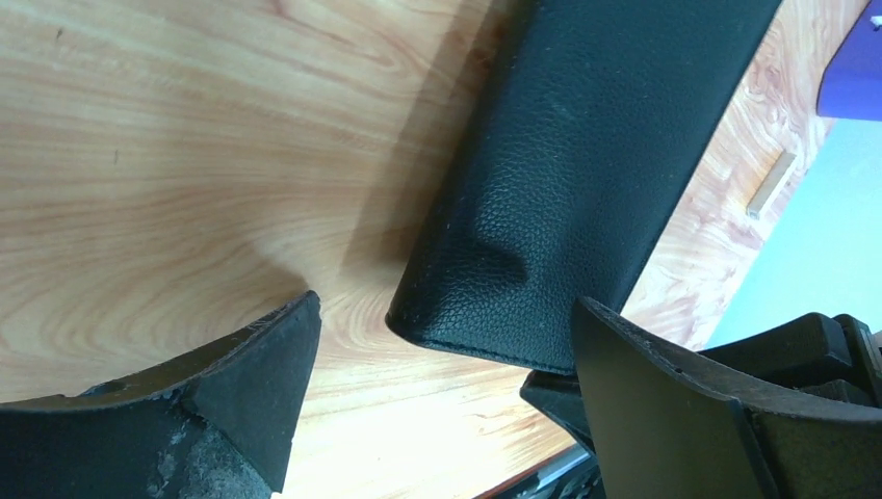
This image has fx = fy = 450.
Query: sideways move needed to align with the leather case at x=617, y=72?
Result: Right 0.060 m
Query: How far from the camera would you say the leather case at x=617, y=72 is?
Result: 0.156 m
